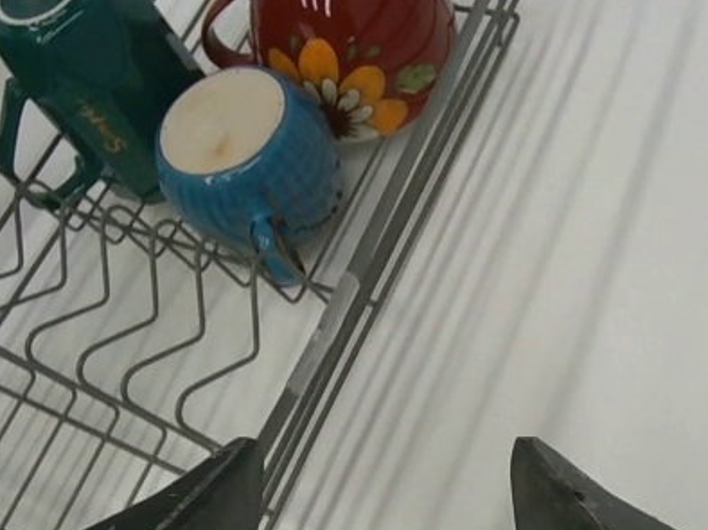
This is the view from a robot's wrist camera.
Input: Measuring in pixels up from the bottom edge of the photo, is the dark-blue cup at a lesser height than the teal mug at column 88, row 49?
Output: yes
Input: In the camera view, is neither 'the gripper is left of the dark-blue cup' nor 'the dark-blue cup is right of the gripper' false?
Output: no
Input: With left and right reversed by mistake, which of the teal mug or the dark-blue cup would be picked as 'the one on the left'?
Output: the dark-blue cup
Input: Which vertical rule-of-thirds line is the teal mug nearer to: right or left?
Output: left
